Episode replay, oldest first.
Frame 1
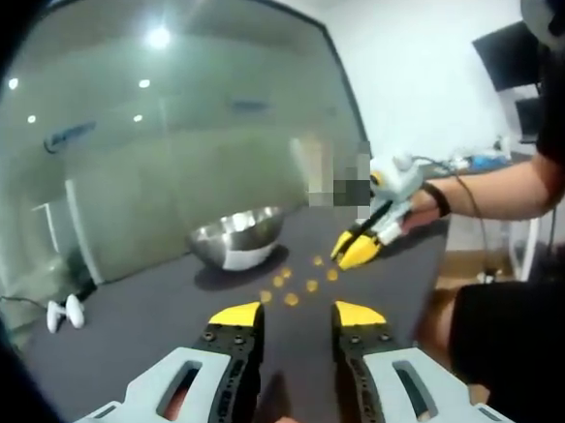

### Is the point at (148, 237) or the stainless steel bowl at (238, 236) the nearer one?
the stainless steel bowl at (238, 236)

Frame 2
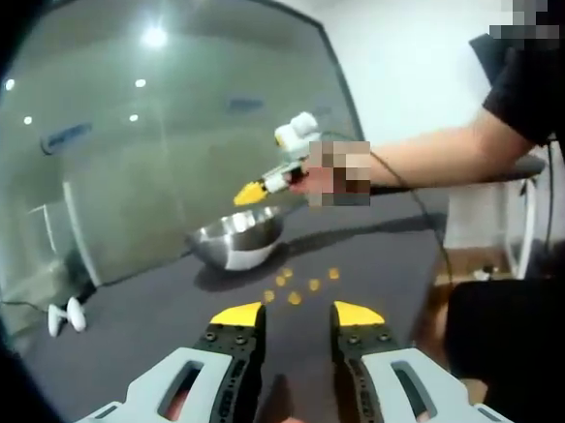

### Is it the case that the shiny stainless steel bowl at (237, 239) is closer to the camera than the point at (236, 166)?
yes

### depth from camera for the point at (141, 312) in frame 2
28.0 centimeters or so.

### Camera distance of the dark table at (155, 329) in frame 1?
21.9 centimeters or so.

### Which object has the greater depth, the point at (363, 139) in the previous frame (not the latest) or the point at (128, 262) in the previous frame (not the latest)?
The farther one is the point at (363, 139) in the previous frame (not the latest).

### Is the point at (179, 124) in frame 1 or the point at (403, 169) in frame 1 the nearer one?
The point at (403, 169) in frame 1 is closest.

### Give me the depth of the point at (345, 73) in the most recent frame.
The camera is 129.7 centimeters from the point at (345, 73) in the most recent frame.

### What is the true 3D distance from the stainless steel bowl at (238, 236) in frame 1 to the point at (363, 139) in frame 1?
I get 144.8 centimeters.

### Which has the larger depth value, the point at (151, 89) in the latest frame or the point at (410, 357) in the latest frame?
The point at (151, 89) in the latest frame, by depth.

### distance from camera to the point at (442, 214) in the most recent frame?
About 33.2 centimeters.

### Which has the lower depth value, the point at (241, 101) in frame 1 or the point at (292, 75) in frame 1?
Looks like the point at (241, 101) in frame 1.

